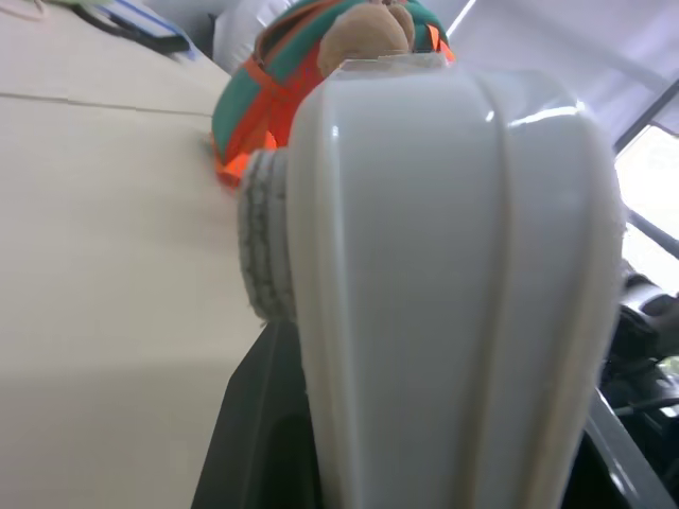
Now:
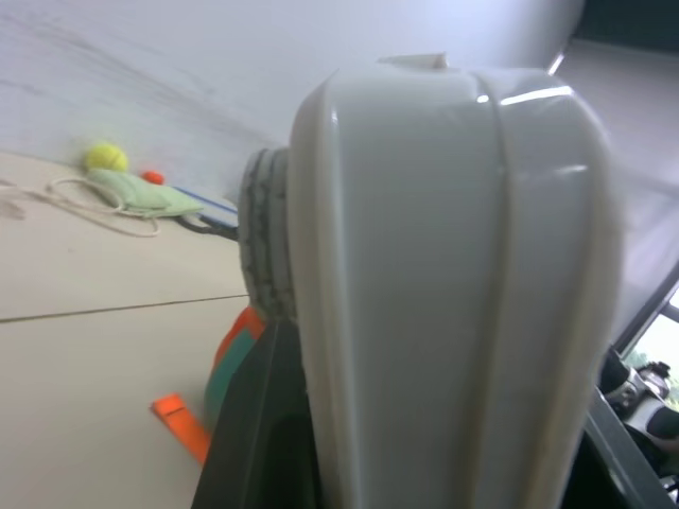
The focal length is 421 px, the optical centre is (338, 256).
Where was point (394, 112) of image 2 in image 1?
moved
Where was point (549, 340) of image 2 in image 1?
on the gripper
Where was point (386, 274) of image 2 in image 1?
moved
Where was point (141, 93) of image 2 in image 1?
out of view
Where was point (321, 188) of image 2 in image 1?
moved
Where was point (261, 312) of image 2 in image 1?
on the gripper
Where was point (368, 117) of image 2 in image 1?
moved
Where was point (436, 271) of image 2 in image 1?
moved
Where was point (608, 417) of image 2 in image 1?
on the gripper
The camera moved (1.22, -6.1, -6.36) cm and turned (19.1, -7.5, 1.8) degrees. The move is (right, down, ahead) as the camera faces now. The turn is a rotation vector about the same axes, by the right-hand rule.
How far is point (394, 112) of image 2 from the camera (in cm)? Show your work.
Same point in image 1: it moved, so can't triangulate
Estimated depth ~ 5.7 cm
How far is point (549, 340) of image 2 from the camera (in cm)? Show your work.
Same point in image 1: it moves with the camera, so can't triangulate
Estimated depth ~ 5.6 cm
